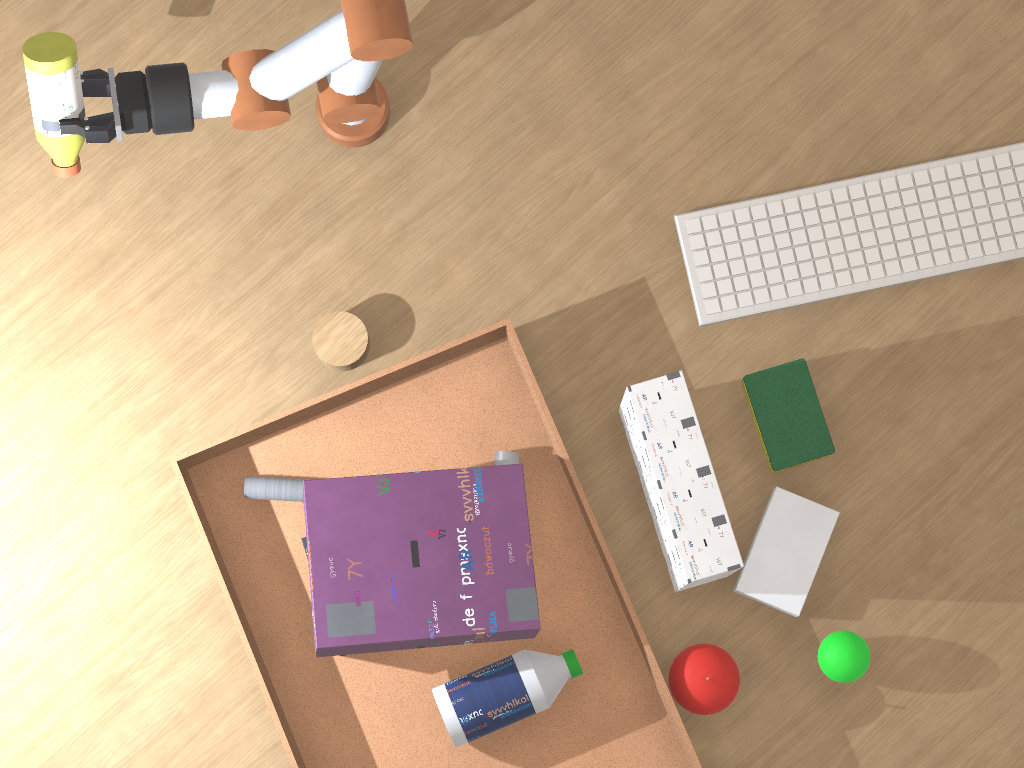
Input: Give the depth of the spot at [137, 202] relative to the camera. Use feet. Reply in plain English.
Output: The spot at [137, 202] sits about 7.6 ft away.
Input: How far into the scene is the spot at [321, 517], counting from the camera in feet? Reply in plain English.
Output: 7.0 ft or so.
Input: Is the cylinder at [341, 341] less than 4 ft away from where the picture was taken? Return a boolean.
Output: False
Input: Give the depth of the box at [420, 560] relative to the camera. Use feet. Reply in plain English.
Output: It's 7.0 ft away.
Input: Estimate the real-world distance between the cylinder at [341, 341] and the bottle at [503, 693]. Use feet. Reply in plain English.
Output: Around 1.4 ft.
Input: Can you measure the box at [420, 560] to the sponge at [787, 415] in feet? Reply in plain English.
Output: Looks like 1.5 ft.
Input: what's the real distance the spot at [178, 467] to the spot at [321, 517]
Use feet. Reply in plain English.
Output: About 0.6 ft apart.
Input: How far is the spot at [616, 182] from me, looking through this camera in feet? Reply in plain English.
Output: The camera is 7.7 ft from the spot at [616, 182].
